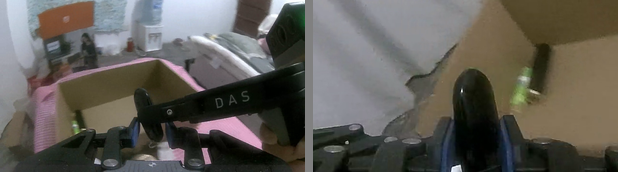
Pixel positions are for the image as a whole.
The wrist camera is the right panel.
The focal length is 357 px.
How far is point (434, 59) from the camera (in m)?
1.48
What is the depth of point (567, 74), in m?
0.41
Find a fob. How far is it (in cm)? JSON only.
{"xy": [475, 111], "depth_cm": 13.1}
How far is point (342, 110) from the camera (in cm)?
118.9
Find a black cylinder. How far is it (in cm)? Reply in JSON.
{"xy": [539, 68], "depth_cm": 41.7}
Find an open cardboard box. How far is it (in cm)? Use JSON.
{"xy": [613, 10], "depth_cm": 37.3}
